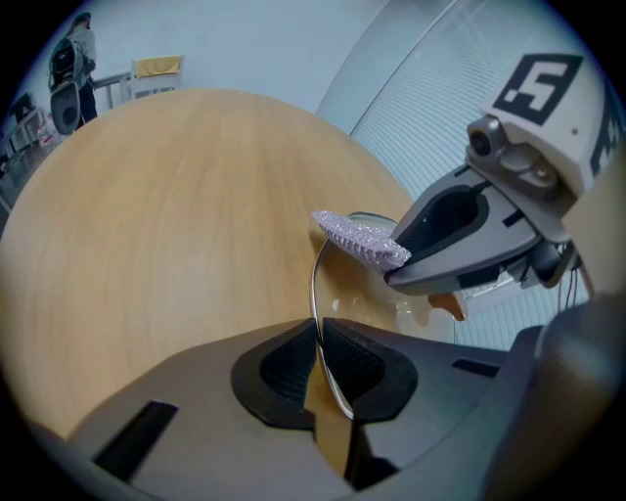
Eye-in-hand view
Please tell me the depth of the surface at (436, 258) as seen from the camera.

It's 0.085 metres away.

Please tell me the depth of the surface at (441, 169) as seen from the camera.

It's 0.372 metres away.

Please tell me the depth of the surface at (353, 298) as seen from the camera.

It's 0.167 metres away.

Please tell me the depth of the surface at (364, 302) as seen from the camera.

It's 0.171 metres away.

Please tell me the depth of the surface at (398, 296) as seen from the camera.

It's 0.202 metres away.

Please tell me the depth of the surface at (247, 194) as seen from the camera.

It's 0.171 metres away.

